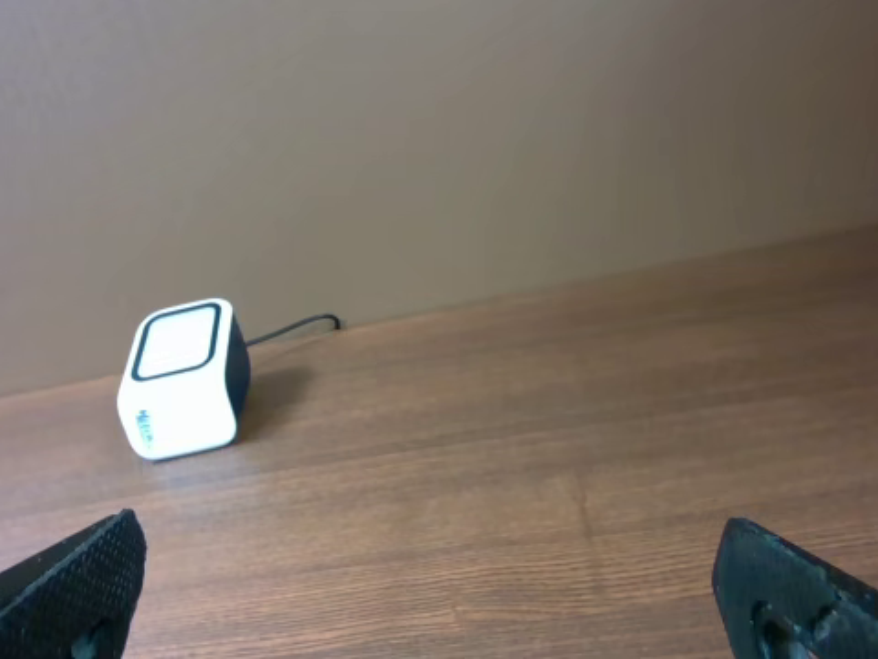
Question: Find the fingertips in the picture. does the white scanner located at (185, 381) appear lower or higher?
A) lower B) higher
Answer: B)

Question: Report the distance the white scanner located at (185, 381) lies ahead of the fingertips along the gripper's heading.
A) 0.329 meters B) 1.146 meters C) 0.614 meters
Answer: A)

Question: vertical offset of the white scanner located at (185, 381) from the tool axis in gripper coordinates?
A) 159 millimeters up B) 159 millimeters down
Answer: B)

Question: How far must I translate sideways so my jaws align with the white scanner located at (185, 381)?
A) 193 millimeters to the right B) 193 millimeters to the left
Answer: B)

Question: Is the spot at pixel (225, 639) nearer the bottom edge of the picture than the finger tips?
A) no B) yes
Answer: B)

